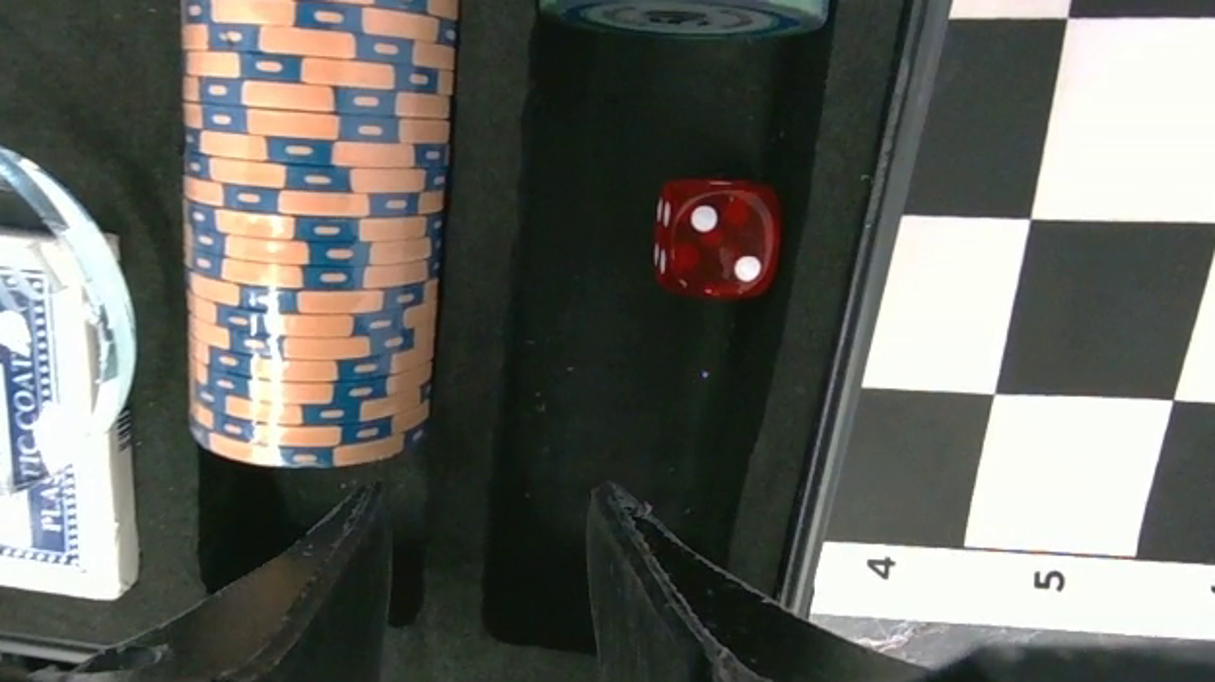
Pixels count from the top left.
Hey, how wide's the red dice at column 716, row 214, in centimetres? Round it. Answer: 2
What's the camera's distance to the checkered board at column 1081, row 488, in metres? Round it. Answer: 0.19
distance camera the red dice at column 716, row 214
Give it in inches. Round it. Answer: 5
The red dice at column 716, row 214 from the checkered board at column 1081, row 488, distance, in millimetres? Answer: 121
